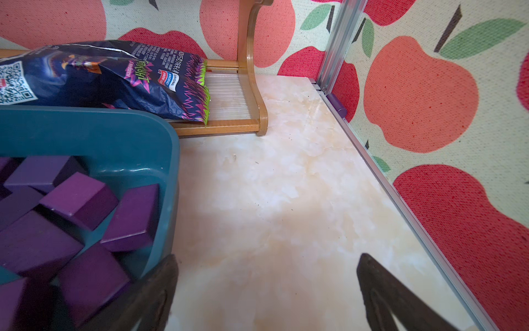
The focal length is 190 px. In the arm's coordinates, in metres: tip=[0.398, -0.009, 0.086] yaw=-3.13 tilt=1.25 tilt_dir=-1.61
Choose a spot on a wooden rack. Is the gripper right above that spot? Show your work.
Wooden rack: at (254, 124)
Where the gripper would land: (252, 296)
Offset right in the picture ≈ -0.011 m
Offset up in the picture ≈ 0.170 m
Picture right, in the arm's axes = (cos(yaw), sin(yaw)) = (cos(-3.13), sin(-3.13)) = (-1.000, -0.012)
Picture up, in the arm's axes = (-sin(yaw), cos(yaw)) = (0.012, -1.000)
Move = offset right * picture right + offset up * picture up = -0.011 * (-1.000, -0.012) + 0.170 * (0.012, -1.000) = (0.013, -0.170) m
New position = tip + move = (0.398, -0.009) + (0.013, -0.170) = (0.411, -0.179) m
Distance to move = sqrt(0.013^2 + (-0.170)^2) = 0.170 m
Lined up (within 0.02 m)? 0.170 >= 0.02, so no
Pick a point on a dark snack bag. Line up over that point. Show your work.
Dark snack bag: at (114, 74)
Where the gripper would land: (252, 296)
Offset right in the picture ≈ -0.147 m
Offset up in the picture ≈ 0.142 m
Picture right, in the arm's axes = (cos(yaw), sin(yaw)) = (cos(-3.13), sin(-3.13)) = (-1.000, -0.012)
Picture up, in the arm's axes = (-sin(yaw), cos(yaw)) = (0.012, -1.000)
Move = offset right * picture right + offset up * picture up = -0.147 * (-1.000, -0.012) + 0.142 * (0.012, -1.000) = (0.149, -0.140) m
New position = tip + move = (0.398, -0.009) + (0.149, -0.140) = (0.547, -0.149) m
Distance to move = sqrt(0.149^2 + (-0.140)^2) = 0.204 m
Lined up before the move (within 0.02 m)? 0.204 >= 0.02, so no
